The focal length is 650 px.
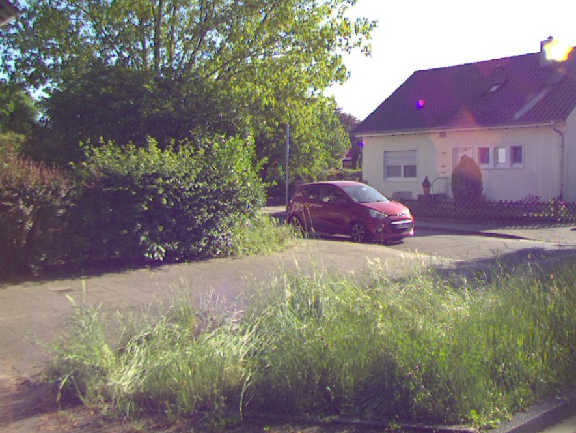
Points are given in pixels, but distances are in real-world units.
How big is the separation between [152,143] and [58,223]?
286 cm

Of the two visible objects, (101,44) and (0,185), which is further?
(101,44)

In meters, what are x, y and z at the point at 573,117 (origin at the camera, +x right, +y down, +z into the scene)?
(10.70, -3.58, 23.88)

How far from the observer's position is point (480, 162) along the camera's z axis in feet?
88.1

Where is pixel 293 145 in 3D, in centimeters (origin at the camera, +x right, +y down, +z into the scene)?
(30, -356, 3340)

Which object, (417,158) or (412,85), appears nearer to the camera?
(417,158)

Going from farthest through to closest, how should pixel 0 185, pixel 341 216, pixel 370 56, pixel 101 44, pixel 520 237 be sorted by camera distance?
pixel 520 237 > pixel 341 216 > pixel 370 56 > pixel 101 44 > pixel 0 185

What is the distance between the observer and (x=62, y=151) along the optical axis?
41.9ft

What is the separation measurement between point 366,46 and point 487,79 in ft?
55.7

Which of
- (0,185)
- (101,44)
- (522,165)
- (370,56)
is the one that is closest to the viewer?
(0,185)

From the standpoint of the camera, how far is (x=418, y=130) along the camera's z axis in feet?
93.3

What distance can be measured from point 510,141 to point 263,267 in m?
18.6

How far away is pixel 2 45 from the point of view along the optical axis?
13.9m

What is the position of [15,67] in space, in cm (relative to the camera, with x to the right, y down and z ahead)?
(-603, -318, 1424)

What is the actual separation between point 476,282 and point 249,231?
18.5ft

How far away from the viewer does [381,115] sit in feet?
105

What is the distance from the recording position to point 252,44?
15373mm

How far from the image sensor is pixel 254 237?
12.1m

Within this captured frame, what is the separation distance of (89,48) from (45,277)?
6.61 m

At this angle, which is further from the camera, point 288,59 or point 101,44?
point 288,59

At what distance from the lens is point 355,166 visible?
50.2 meters

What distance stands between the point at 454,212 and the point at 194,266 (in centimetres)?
1407

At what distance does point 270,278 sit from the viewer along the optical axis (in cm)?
914
